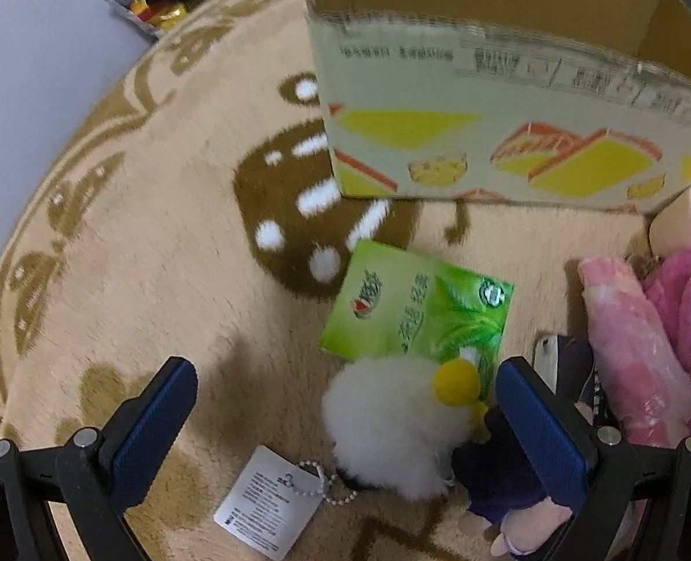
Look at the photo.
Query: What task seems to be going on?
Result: Picking up a fluffy toy
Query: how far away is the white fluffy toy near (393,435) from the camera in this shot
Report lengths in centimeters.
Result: 10.8
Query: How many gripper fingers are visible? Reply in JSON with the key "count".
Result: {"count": 2}
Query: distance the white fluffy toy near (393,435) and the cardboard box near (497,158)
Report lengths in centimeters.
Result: 12.3
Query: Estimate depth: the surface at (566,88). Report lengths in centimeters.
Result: 9.5
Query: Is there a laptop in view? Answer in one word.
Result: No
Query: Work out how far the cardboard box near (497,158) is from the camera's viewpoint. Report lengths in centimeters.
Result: 14.4
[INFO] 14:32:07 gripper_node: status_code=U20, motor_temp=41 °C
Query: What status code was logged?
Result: The logged status code was U20.
